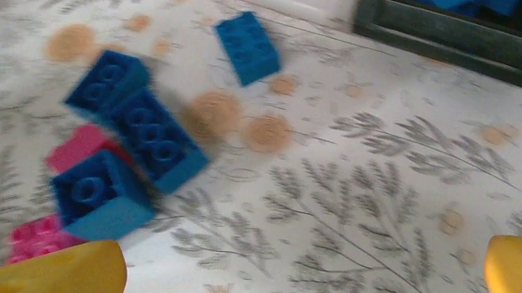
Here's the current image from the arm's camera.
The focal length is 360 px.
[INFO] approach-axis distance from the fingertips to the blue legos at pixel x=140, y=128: 12.8 cm
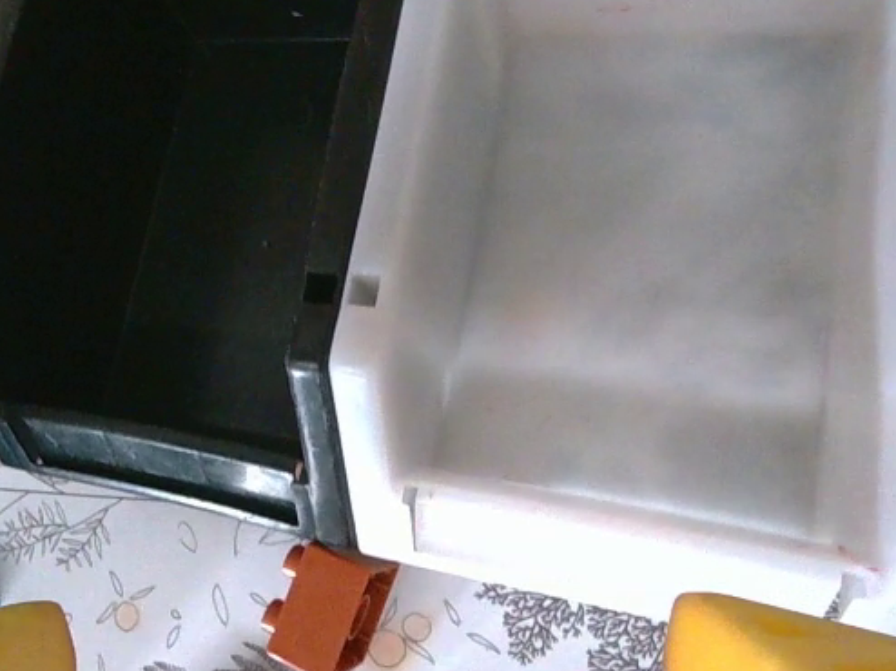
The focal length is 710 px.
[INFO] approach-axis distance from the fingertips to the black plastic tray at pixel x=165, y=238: 18.0 cm
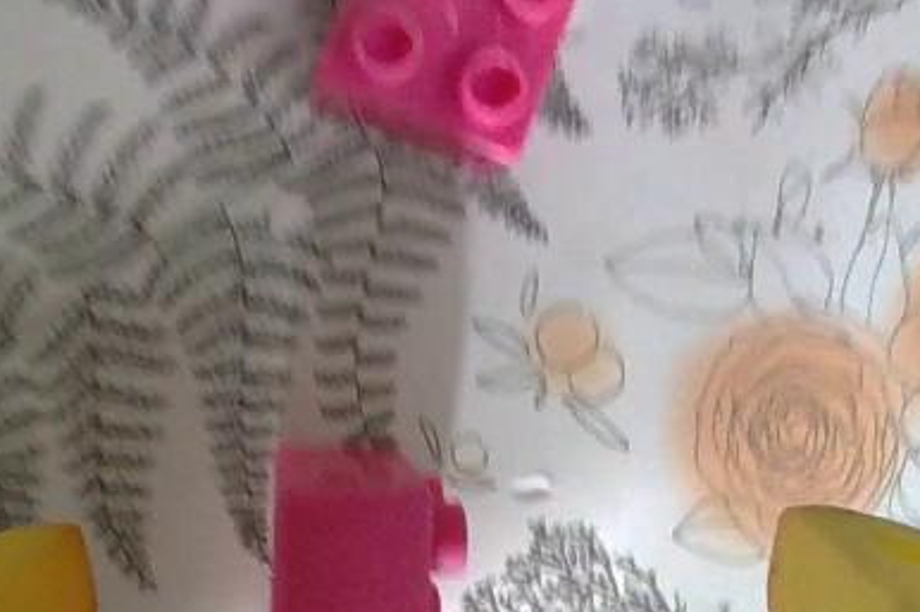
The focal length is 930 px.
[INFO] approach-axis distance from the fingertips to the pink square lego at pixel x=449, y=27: 6.1 cm
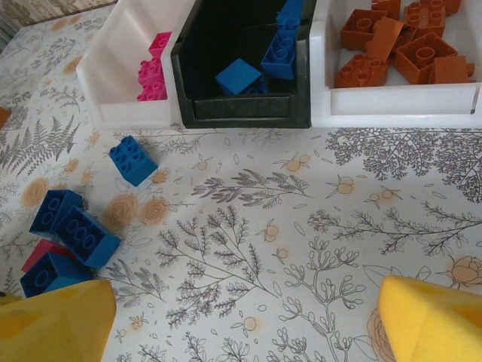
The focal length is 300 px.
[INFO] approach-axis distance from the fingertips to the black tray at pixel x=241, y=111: 19.1 cm
